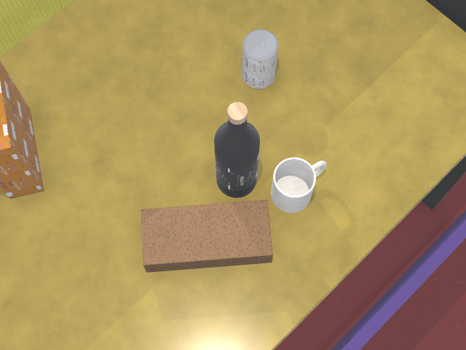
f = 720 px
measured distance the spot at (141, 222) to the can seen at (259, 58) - 1.2 ft
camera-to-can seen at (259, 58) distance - 4.3 ft
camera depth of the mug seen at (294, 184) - 4.4 ft
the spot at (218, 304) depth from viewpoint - 4.2 ft
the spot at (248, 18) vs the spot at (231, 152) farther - The spot at (248, 18)
